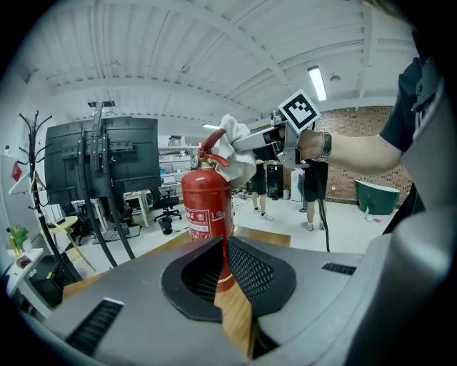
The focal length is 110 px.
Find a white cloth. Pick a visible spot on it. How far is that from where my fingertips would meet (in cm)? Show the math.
Where the fingertips would meet: pixel (232, 228), depth ≈ 11.0 cm
White cloth: pixel (241, 169), depth ≈ 24.7 cm
Ahead = object depth - fingertip depth = 24.7 - 11.0 = 13.7 cm
Right of the fingertips ≈ 3.1 cm
Down from the fingertips ≈ -7.6 cm
Total distance = √(ahead² + right² + down²) = √(13.7² + 3.1² + (-7.6)²) = 16.0 cm
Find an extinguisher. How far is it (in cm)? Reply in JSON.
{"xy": [207, 192], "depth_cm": 21.9}
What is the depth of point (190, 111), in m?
2.924
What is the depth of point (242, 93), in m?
2.183
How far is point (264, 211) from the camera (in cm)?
214.8
